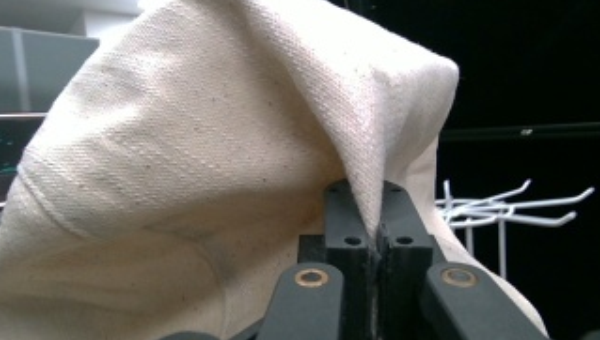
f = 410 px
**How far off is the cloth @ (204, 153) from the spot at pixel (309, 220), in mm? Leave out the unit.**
43

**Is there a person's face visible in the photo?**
No, there is no face visible in the photo.

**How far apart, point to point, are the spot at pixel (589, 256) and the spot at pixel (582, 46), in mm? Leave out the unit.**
555

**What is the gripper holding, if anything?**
The gripper is pinching a fold of cream-colored woven fabric.

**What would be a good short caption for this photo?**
A close-up view from a robot's wrist, with fabric in front of a dark background and a white wire rack.

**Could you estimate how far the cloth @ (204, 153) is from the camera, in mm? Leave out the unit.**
105

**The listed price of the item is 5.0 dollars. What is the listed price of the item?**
The listed price is 5.0 dollars.

